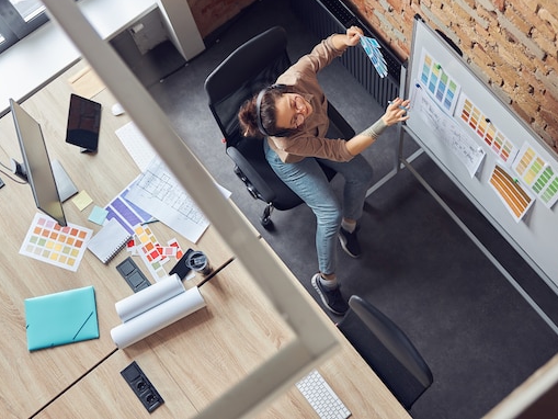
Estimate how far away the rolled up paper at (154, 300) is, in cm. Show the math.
Edges: (117, 314), (181, 281)
True size ≈ 27.7 cm
Apparent size = sqrt((181 - 117)^2 + (314 - 281)^2) = 72 px
Focal length ≈ 680 px
Distance from the camera = focal length * true size / apparent size = 680 * 27.7 / 72 = 261.6 cm
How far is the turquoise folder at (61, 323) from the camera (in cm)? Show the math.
Edges: (25, 326), (97, 311)
True size ≈ 28.8 cm
Apparent size = sqrt((97 - 25)^2 + (326 - 311)^2) = 74 px
Distance from the camera = focal length * true size / apparent size = 680 * 28.8 / 74 = 264.6 cm
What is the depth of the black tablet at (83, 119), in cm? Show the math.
Edges: (90, 99), (85, 152)
True size ≈ 22.9 cm
Apparent size = sqrt((90 - 85)^2 + (152 - 99)^2) = 53 px
Distance from the camera = focal length * true size / apparent size = 680 * 22.9 / 53 = 293.8 cm
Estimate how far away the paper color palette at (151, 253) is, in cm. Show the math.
Edges: (136, 226), (165, 276)
True size ≈ 23.3 cm
Apparent size = sqrt((165 - 136)^2 + (276 - 226)^2) = 58 px
Distance from the camera = focal length * true size / apparent size = 680 * 23.3 / 58 = 273.2 cm
